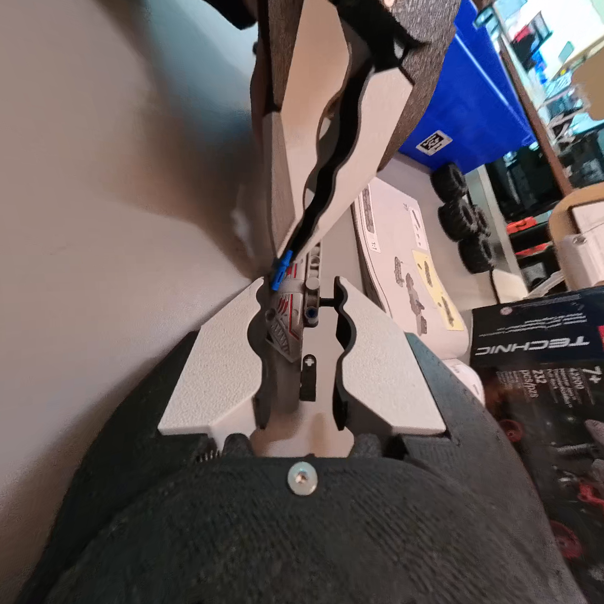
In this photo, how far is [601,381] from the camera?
0.206 m

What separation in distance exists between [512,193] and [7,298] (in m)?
2.475

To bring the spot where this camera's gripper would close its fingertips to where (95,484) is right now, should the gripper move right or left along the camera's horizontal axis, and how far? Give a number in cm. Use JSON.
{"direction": "left", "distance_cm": 4.2}

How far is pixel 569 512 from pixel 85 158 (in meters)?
0.443

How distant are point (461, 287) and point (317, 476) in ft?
1.158

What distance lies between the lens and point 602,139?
165.7 cm

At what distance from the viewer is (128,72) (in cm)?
14.4

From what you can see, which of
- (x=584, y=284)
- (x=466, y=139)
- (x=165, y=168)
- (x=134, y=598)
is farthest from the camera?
(x=466, y=139)

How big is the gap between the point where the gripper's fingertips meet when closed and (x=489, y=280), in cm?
38.4

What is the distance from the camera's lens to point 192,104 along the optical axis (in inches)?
6.44

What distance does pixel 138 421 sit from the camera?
6.4 cm

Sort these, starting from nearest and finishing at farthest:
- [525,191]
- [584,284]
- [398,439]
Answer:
1. [398,439]
2. [584,284]
3. [525,191]

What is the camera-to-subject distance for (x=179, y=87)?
0.162 metres

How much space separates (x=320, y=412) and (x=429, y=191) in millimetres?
344

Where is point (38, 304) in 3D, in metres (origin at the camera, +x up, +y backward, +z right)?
(-0.001, -0.097, -0.101)

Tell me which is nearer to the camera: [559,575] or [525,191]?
[559,575]

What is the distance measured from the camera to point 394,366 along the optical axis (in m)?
0.079

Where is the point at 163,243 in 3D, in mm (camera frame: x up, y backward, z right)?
(30, -130, -71)

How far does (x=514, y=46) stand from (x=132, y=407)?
16.850ft

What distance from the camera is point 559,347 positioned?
0.233 metres

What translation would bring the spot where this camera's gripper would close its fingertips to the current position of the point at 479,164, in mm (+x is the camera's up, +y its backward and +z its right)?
(198, -239, 275)

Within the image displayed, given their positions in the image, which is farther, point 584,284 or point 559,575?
point 584,284

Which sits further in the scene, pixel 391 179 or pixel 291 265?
pixel 391 179

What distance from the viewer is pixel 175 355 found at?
8.2 centimetres

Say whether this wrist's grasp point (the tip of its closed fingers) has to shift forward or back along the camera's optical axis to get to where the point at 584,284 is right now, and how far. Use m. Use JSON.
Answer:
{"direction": "forward", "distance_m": 0.142}

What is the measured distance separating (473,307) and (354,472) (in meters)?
0.361

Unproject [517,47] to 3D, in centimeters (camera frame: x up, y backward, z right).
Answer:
(311.2, -309.6, 263.5)
